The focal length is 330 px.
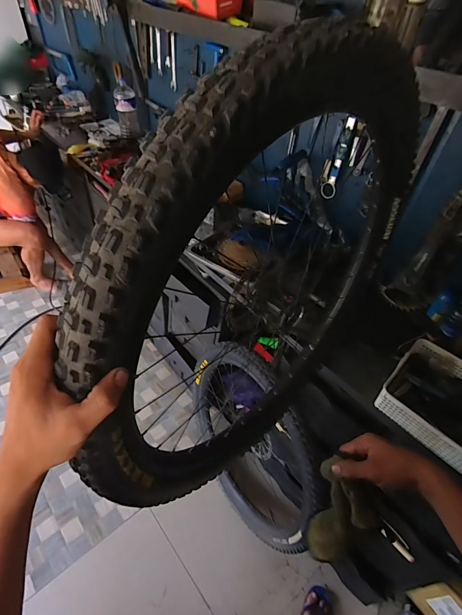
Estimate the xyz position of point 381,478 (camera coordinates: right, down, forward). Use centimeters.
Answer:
(21.2, 24.2, 47.0)

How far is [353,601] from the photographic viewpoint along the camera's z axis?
117.1cm

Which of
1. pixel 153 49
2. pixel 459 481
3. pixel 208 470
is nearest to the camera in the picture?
pixel 208 470

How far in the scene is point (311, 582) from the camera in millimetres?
1218

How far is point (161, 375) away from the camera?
1.789 m

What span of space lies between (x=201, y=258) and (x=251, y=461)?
2.781 feet

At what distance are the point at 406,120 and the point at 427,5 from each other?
14.60 inches

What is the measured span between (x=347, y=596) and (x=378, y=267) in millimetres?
1194

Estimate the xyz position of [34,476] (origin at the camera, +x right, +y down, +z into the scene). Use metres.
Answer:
(-0.163, 0.141, 0.276)

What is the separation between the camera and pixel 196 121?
24.7 cm

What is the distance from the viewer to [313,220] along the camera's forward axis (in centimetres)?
116.1

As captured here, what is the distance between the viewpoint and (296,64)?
0.876ft

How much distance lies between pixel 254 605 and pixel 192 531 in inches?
12.57

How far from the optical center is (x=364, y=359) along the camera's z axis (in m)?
0.868

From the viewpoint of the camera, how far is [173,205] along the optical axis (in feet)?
0.811

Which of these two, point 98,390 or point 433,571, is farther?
point 433,571

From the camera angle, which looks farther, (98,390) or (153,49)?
(153,49)

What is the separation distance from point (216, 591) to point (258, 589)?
0.152 meters

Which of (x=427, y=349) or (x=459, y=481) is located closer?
(x=459, y=481)

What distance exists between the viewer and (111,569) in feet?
3.941

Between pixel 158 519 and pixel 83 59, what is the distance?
2470mm

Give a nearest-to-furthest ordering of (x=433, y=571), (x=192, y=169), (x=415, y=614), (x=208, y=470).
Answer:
(x=192, y=169) < (x=208, y=470) < (x=433, y=571) < (x=415, y=614)

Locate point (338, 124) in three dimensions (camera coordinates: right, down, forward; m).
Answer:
(0.330, -0.558, 1.017)
